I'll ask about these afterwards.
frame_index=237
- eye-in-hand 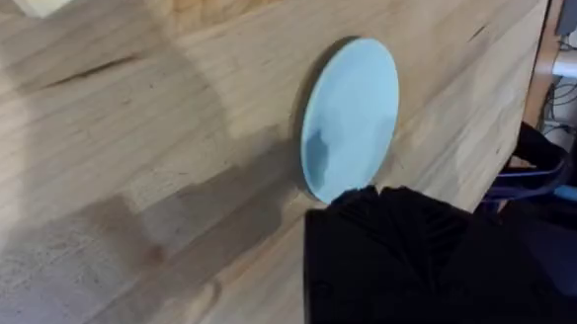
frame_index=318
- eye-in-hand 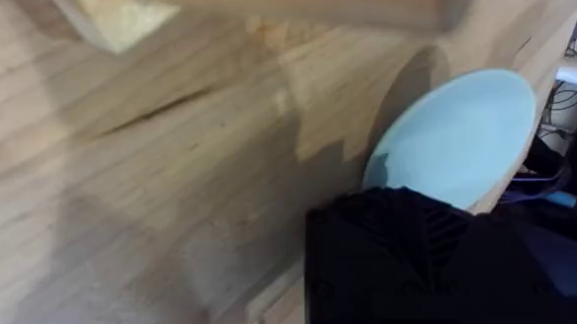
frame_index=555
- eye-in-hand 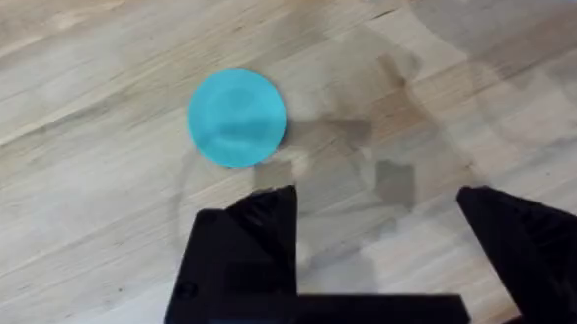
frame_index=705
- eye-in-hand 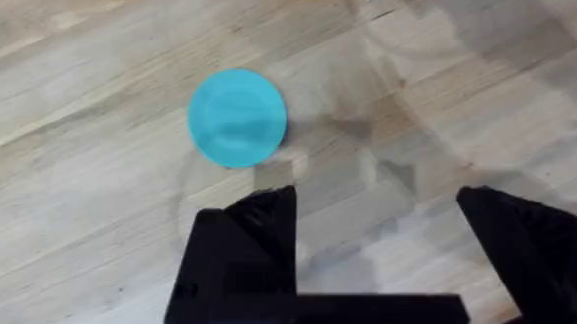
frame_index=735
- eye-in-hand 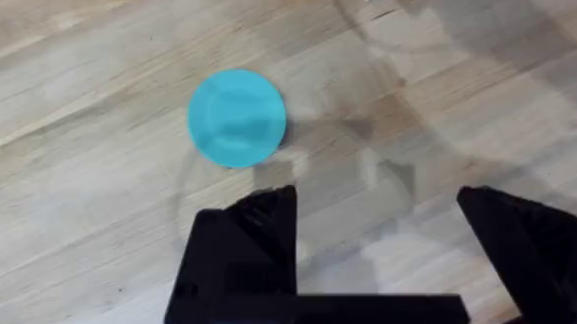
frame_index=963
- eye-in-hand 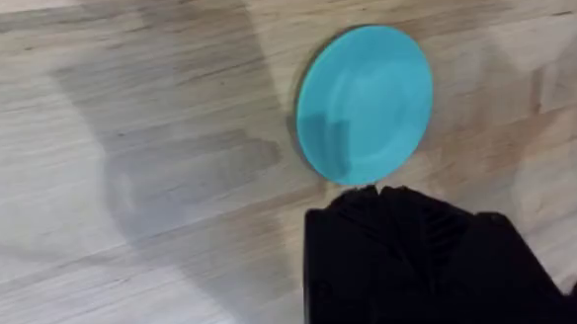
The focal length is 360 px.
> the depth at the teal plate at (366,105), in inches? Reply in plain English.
That's 10.2 in.
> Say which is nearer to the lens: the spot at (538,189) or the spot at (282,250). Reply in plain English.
That would be the spot at (282,250).
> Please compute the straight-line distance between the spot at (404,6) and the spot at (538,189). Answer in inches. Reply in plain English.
Around 10.9 in.
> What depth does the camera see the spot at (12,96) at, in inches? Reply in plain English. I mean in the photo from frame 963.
7.1 in.
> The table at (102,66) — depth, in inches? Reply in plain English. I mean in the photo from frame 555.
16.9 in.
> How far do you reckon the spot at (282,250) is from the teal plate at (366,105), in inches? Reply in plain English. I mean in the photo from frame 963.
Roughly 5.0 in in a straight line.
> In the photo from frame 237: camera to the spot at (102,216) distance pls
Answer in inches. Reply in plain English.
5.6 in from the camera.
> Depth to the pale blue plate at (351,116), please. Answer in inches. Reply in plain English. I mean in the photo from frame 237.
Roughly 9.7 in from the viewpoint.
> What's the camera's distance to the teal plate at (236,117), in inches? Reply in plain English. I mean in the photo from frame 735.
I'd estimate 16.7 in.
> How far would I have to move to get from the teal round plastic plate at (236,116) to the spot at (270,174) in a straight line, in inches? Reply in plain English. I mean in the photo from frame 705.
My estimate is 3.1 in.
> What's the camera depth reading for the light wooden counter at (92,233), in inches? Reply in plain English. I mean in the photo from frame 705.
Approximately 16.8 in.
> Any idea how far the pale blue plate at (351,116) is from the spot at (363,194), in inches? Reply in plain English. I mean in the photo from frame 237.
Estimated: 3.3 in.
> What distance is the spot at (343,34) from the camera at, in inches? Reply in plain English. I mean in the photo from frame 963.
About 9.4 in from the camera.
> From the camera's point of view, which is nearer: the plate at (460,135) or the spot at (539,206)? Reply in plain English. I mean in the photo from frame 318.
Going with the plate at (460,135).
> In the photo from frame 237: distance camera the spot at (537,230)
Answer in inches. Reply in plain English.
Estimated at 68.2 in.
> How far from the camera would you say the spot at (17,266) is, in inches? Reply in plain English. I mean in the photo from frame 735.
The spot at (17,266) sits about 16.8 in away.
